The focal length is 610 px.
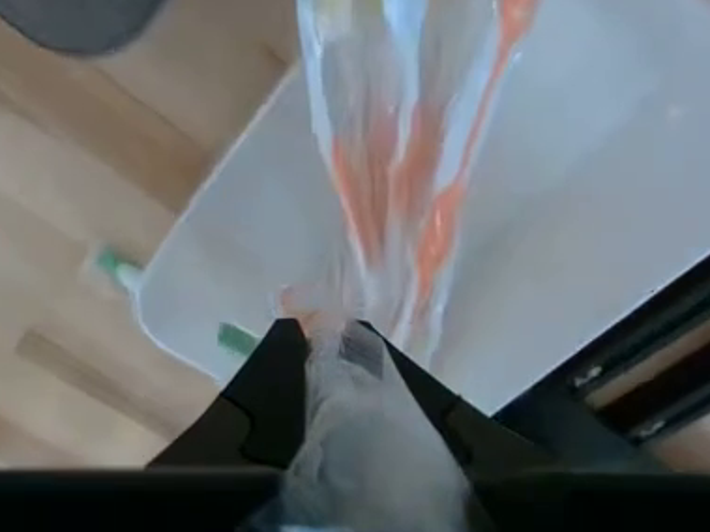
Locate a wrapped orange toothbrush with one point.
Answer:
[443, 184]

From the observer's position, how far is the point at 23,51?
230 millimetres

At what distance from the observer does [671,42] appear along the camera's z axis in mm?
243

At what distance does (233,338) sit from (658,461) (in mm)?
255

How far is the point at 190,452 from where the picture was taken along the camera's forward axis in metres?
0.060

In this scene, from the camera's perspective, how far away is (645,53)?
243mm

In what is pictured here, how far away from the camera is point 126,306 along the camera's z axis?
30.4cm

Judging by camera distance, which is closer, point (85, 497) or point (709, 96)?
point (85, 497)

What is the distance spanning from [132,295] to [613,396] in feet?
0.866

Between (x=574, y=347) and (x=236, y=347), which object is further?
(x=236, y=347)

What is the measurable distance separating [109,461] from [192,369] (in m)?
0.099

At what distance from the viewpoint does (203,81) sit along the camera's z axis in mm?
244

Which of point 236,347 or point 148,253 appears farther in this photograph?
point 236,347

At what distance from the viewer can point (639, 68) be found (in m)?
0.245

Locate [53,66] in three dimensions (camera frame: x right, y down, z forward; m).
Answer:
(-0.126, -0.083, 0.234)

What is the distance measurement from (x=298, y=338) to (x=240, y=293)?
0.687 ft

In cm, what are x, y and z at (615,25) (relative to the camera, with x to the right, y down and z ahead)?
(9.6, -9.0, 23.8)

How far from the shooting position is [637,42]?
241 millimetres
